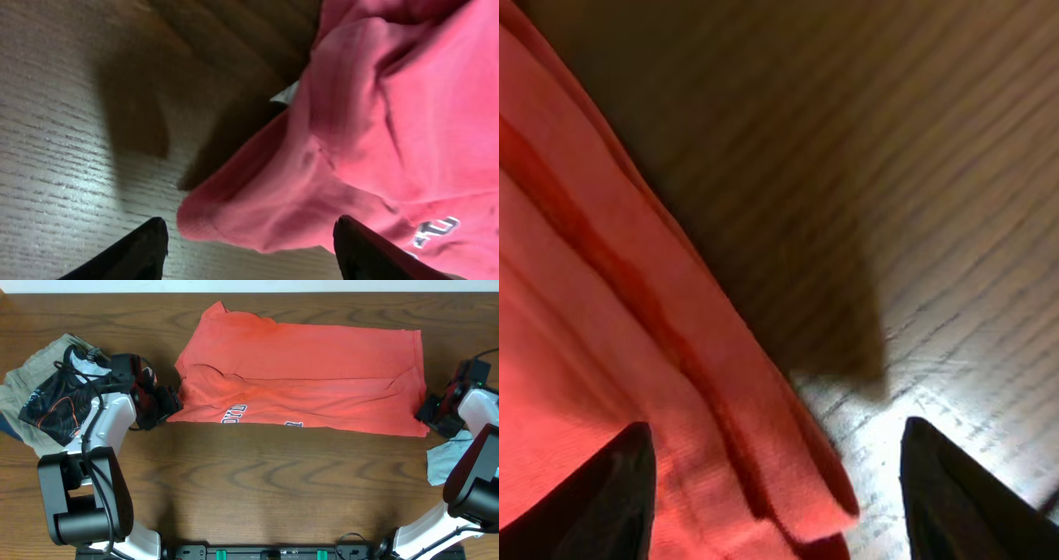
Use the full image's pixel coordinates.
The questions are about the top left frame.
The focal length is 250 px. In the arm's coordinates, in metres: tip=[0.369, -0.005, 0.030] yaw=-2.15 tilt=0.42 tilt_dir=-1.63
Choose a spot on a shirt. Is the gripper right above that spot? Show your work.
Shirt: at (313, 193)
Spot straight below the gripper: (228, 196)
Gap right in the image ≈ 0.048 m
Gap up in the image ≈ -0.007 m
Image right, in the arm's axes = (cos(yaw), sin(yaw)) = (cos(-2.15), sin(-2.15)) = (-0.547, -0.837)
Image up, in the arm's axes = (-sin(yaw), cos(yaw)) = (0.837, -0.547)
Move = gap right × image right + gap up × image up = 0.048 × (-0.547, -0.837) + (-0.007) × (0.837, -0.547) = (-0.032, -0.036) m
New position = tip + move = (0.369, -0.005) + (-0.032, -0.036) = (0.337, -0.041) m
Distance to move = √((-0.032)² + (-0.036)²) = 0.048 m
Lined up (within 0.02 m)? 0.048 ≥ 0.02, so no
